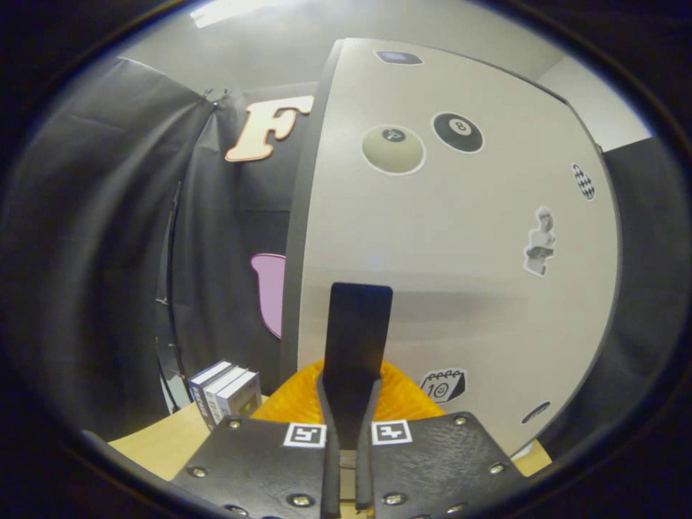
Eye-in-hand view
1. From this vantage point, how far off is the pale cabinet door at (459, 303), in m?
around 0.151 m
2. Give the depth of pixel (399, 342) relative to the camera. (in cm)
around 14.9 cm
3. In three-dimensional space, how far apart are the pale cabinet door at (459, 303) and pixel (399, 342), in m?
around 0.053 m
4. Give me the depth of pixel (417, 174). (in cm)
around 15.6 cm
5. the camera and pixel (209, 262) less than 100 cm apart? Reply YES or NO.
YES
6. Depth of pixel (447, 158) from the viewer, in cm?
around 15.7 cm
